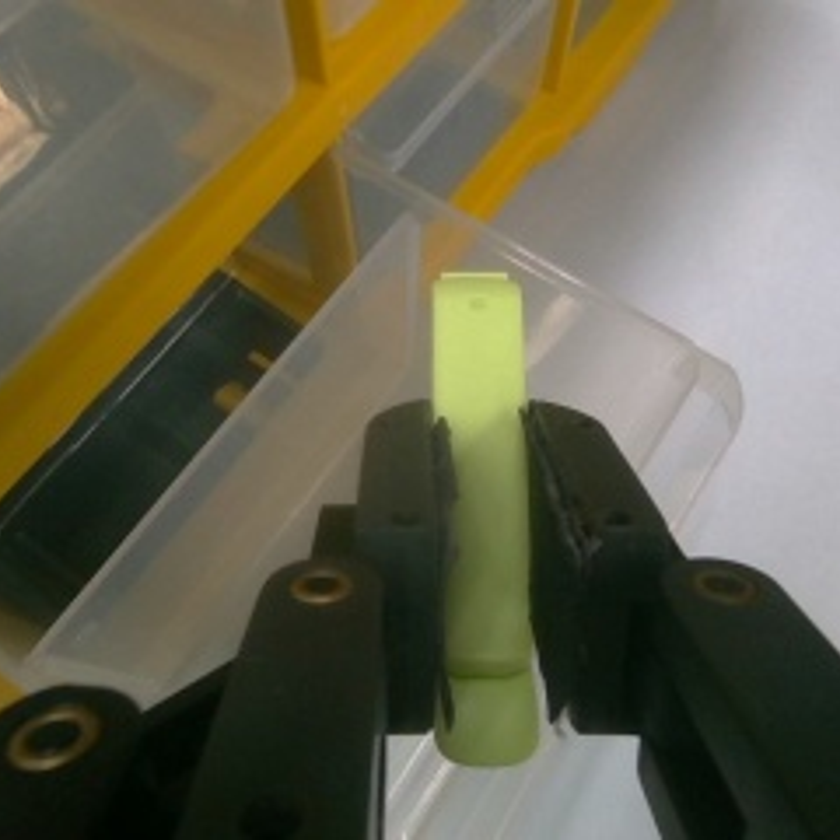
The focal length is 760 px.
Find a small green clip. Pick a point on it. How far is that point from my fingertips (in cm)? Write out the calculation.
Where the fingertips would meet: pixel (471, 470), depth ≈ 11.4 cm
Small green clip: pixel (481, 460), depth ≈ 8.8 cm
Forward = object depth - fingertip depth = 8.8 - 11.4 = -2.6 cm
Right of the fingertips ≈ -0.1 cm
Down from the fingertips ≈ -0.3 cm
Straight-line distance = sqrt(forward^2 + right^2 + down^2) = sqrt((-2.6)^2 + (-0.1)^2 + (-0.3)^2) = 2.6 cm
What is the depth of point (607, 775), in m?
0.209
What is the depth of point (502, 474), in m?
0.088
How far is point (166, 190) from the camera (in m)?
0.135
